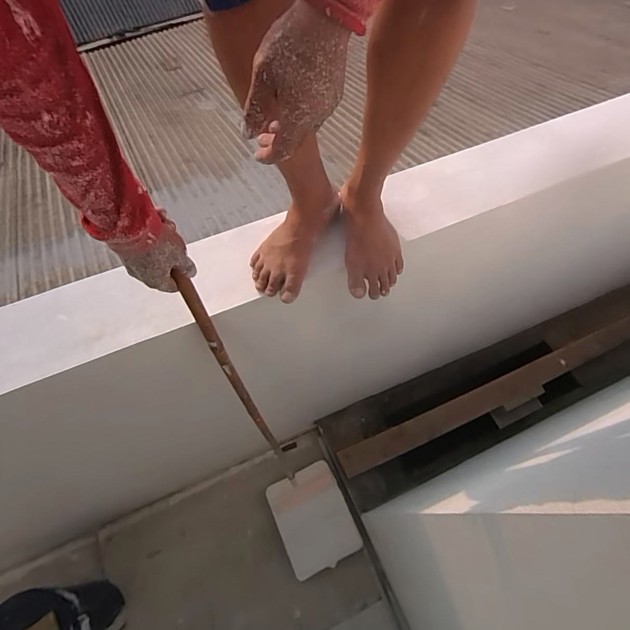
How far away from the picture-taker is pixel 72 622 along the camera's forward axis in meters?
1.150

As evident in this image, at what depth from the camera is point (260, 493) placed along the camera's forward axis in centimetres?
163.9

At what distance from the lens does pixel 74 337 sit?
0.603 metres

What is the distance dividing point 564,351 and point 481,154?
1.479 m

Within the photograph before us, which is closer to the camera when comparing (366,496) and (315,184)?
(315,184)

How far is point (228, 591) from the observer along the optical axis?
146.6 cm

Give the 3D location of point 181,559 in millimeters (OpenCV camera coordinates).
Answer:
(-538, 985, 1525)

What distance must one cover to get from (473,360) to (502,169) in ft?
4.471

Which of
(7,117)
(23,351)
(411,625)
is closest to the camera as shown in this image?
(7,117)

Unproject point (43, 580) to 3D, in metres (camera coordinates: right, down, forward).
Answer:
(-1.058, 1.036, 1.478)

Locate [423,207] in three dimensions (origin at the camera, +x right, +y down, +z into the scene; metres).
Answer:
(0.208, -0.206, 0.726)

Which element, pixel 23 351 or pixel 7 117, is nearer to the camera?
pixel 7 117

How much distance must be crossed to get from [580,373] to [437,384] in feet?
2.811

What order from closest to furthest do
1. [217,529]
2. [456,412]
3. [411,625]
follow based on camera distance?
[411,625] < [217,529] < [456,412]

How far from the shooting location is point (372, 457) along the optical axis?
1.569m

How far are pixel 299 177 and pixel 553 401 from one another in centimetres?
179.7

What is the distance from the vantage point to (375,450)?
5.186ft

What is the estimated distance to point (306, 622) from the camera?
55.95 inches

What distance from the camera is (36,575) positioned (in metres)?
1.510

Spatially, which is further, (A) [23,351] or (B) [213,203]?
(B) [213,203]

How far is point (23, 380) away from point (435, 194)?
77.1cm

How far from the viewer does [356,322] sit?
0.860 m

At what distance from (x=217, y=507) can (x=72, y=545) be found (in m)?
0.578
